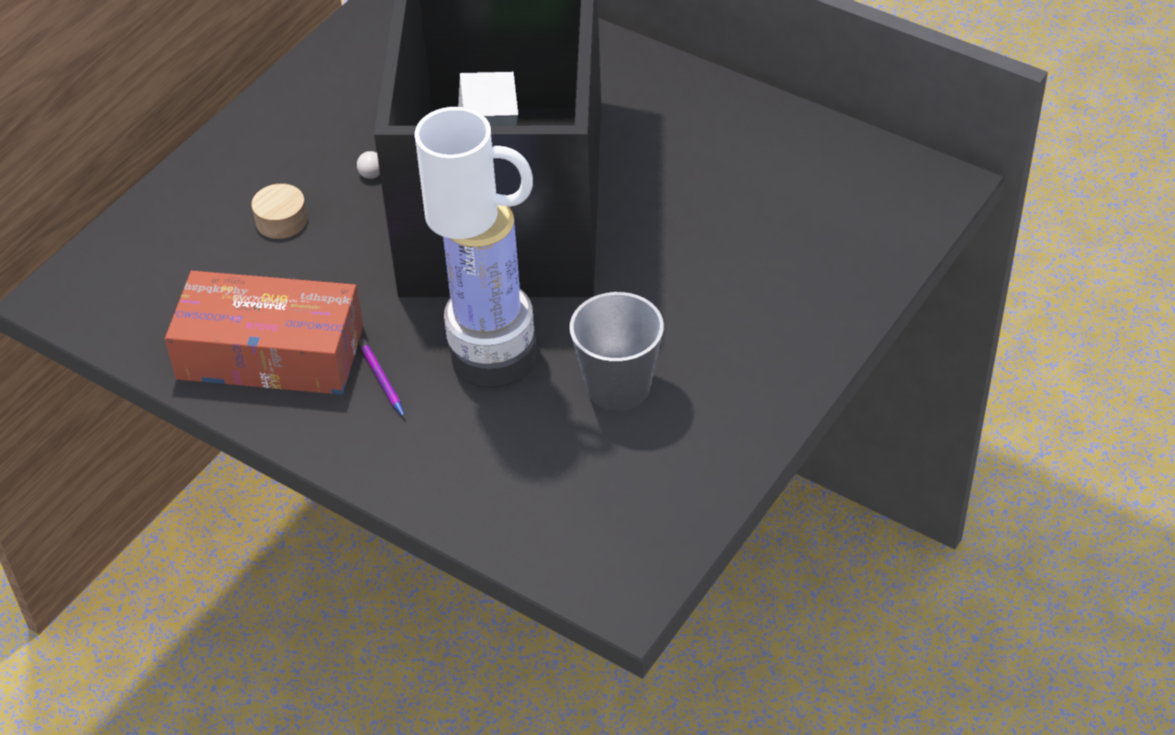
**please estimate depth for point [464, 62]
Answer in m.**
Maybe 2.16 meters.

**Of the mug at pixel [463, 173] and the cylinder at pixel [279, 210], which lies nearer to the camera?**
The mug is nearer the lens.

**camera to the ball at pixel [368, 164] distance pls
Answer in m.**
Looks like 2.12 meters.

